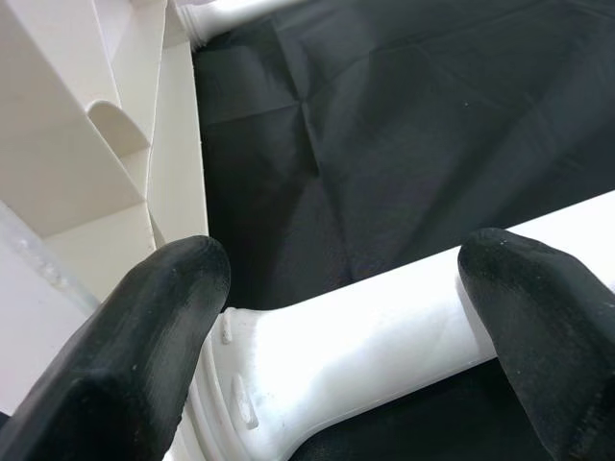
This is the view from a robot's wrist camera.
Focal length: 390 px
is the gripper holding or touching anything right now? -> The fingers are open over a white tubular piece, and it's not clear whether they're touching it.
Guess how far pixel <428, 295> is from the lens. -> 11.4 cm, roughly.
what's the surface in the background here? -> creased black fabric or sheet
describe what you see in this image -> Two black gripper fingers are over a white tubular piece that joins a white ribbed plastic part on the left, with another white tube at the top and a creased black sheet behind.
